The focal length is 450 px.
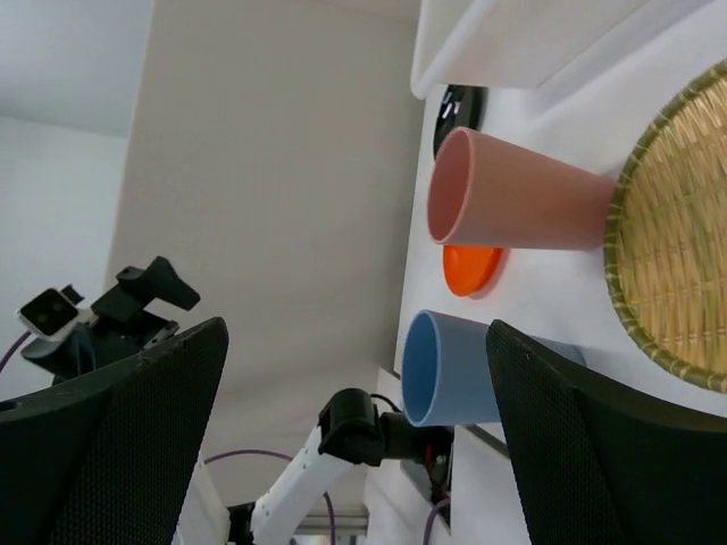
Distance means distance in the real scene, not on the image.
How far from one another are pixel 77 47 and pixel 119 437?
1776 millimetres

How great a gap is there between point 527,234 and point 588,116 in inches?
5.26

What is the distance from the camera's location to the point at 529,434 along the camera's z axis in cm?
10.6

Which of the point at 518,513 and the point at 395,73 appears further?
the point at 395,73

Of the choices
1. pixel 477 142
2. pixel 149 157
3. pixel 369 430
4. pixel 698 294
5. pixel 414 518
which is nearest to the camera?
pixel 698 294

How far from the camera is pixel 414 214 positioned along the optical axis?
33.78 inches

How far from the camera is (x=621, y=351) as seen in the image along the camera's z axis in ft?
1.007

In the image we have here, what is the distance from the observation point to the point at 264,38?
2.915ft

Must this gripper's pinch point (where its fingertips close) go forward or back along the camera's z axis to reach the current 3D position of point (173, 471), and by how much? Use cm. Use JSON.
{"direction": "back", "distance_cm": 4.1}

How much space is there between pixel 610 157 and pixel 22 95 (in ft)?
7.313

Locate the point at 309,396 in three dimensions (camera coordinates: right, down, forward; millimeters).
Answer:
(-126, 251, 877)

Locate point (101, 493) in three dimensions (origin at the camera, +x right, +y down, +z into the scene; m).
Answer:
(-0.050, 0.041, 0.080)

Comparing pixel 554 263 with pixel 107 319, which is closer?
pixel 554 263

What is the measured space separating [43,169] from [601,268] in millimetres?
2288

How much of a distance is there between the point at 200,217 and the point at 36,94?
149.2cm

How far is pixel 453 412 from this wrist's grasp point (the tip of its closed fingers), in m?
0.191

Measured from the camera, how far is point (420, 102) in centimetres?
94.9

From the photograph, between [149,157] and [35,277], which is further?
[35,277]

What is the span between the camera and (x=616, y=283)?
29.8 cm

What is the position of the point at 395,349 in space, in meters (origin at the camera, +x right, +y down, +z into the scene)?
(0.045, 0.164, 0.916)

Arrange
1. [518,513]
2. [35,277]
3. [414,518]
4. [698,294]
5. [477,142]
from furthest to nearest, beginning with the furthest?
[35,277]
[414,518]
[518,513]
[477,142]
[698,294]

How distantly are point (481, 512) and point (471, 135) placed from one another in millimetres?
371

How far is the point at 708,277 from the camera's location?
0.244 metres

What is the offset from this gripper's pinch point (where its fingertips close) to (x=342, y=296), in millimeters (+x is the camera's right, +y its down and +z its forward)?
(-57, 36, 750)

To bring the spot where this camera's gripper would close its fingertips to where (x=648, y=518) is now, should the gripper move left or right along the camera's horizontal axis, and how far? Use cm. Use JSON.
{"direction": "right", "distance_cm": 4.6}

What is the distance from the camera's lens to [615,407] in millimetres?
75

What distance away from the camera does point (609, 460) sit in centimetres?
7.0
